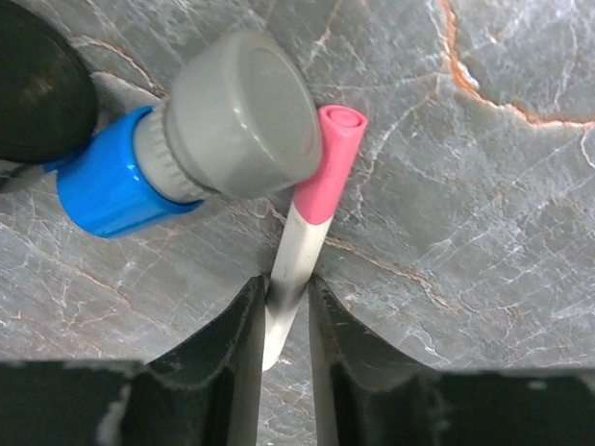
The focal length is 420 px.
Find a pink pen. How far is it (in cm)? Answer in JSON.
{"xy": [315, 197], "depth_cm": 11.0}
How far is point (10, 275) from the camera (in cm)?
18.1
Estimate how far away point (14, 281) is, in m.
0.18
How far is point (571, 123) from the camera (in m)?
0.10
